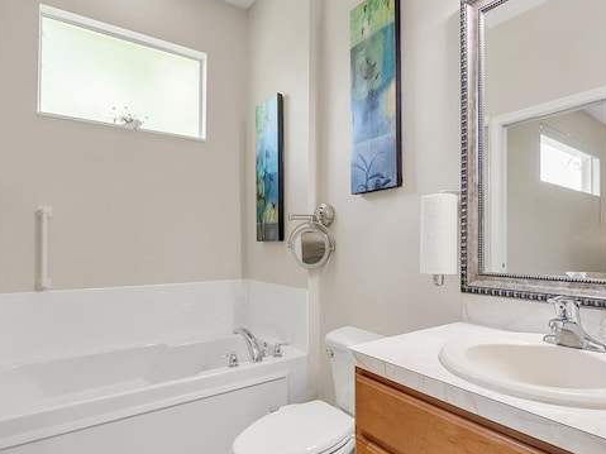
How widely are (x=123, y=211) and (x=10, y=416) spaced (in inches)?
53.0

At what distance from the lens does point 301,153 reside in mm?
2299

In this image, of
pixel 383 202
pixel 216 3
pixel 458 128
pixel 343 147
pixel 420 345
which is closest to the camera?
pixel 420 345

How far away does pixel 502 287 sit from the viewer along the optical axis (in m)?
1.15

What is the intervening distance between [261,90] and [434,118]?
171 centimetres

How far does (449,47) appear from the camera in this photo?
54.5 inches

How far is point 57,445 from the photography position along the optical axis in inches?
63.0

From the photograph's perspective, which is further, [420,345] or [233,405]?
[233,405]

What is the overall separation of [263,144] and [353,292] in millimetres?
1344

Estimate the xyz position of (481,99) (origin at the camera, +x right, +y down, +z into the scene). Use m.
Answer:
(0.64, -0.46, 1.26)

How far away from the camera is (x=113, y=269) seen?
99.1 inches

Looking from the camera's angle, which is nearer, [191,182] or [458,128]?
[458,128]

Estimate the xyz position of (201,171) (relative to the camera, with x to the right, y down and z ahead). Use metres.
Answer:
(-0.76, -0.42, 2.86)

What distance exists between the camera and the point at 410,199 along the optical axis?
61.3 inches

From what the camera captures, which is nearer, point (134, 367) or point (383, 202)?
point (383, 202)

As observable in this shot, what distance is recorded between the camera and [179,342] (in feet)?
8.51

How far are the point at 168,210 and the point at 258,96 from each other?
1.09 m

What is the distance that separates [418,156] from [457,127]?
0.71 ft

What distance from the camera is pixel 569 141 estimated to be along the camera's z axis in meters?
1.04

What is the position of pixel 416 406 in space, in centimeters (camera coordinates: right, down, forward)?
(26, 41, 80)

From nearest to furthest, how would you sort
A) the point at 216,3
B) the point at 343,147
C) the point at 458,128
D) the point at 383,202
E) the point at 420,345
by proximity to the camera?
the point at 420,345, the point at 458,128, the point at 383,202, the point at 343,147, the point at 216,3

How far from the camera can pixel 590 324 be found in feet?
3.06

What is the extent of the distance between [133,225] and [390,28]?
6.66ft
